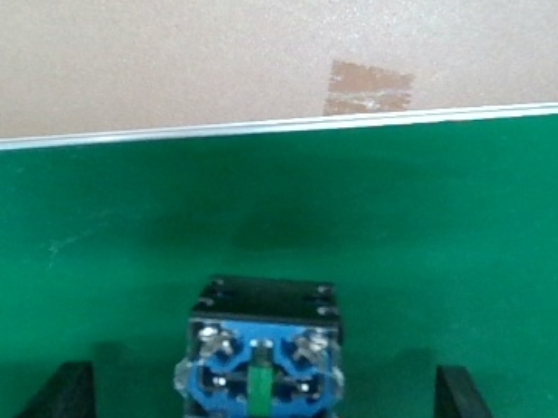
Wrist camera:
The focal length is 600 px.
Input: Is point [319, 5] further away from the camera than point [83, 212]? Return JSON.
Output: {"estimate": true}
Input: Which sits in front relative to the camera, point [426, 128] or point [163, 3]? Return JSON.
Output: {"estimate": "point [426, 128]"}
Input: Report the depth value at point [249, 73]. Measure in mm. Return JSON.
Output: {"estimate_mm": 212}
